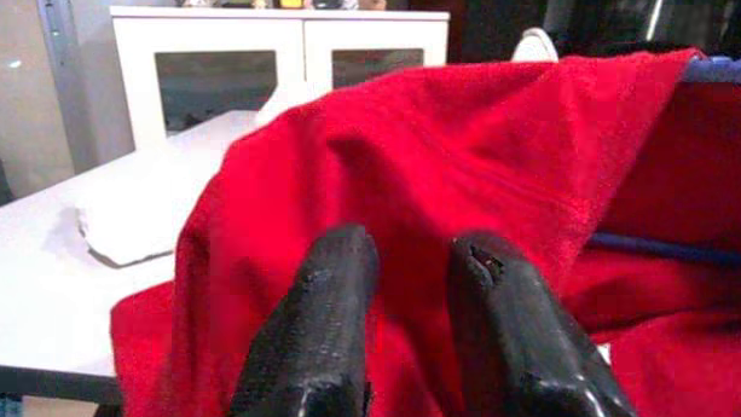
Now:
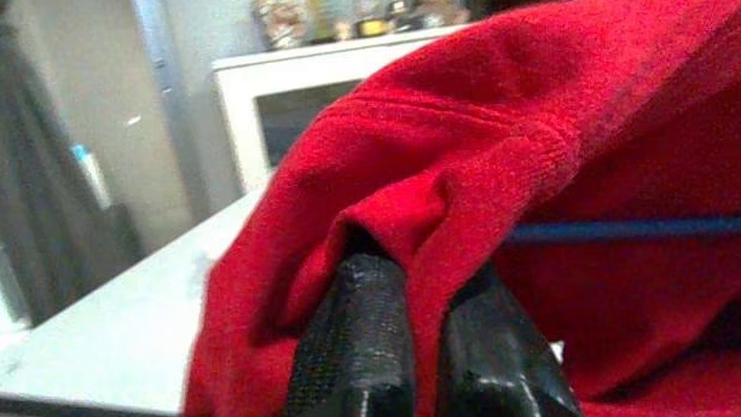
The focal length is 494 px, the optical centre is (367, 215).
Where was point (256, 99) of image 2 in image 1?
[157, 56]
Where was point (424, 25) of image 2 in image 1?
[342, 6]
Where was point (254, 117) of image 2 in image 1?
[154, 74]
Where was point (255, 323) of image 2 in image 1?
moved
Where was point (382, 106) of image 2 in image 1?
moved
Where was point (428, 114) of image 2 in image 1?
moved
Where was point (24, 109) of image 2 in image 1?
out of view
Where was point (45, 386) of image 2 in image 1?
out of view
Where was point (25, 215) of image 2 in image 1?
out of view
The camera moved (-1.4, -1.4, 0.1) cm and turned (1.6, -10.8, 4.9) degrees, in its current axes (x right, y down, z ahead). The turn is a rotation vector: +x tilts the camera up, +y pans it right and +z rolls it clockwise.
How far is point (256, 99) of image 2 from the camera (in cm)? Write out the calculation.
Match in image 1: (157, 56)
Lens distortion: small
Without the rotation = (157, 56) rotated by (-1.6, 10.8, -4.9) degrees = (250, 94)
Shift in x = 250 − 256 = -6 px, too small to triangulate
Depth by eye ≈ 100.6 cm
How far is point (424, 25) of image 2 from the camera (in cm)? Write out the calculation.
Match in image 1: (342, 6)
Lens distortion: small
Without the rotation = (342, 6) rotated by (-1.6, 10.8, -4.9) degrees = (418, 20)
Shift in x = 418 − 424 = -6 px, too small to triangulate
Depth by eye ≈ 104.0 cm
